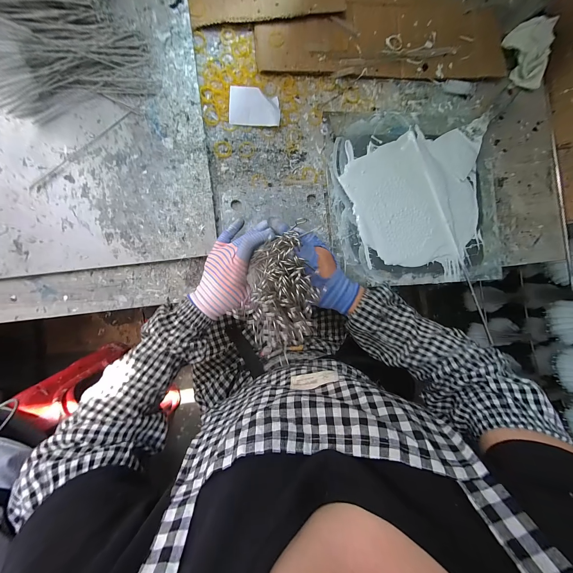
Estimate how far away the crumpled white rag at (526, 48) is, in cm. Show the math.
Edge pixels: (542, 15), (522, 88)
Actual span ≈ 15.0 cm
Span in the image = √((542 - 522)² + (88 - 15)²) = 76 px
Focal length ≈ 240 px
Depth = focal length · actual span / span in the image = 240 · 15.0 / 76 = 47.4 cm
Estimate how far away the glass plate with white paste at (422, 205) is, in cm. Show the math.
Edge pixels: (327, 195), (495, 195)
Actual span ≈ 33.1 cm
Span in the image = 495 - 327 = 168 px
Depth = focal length · actual span / span in the image = 240 · 33.1 / 168 = 47.3 cm
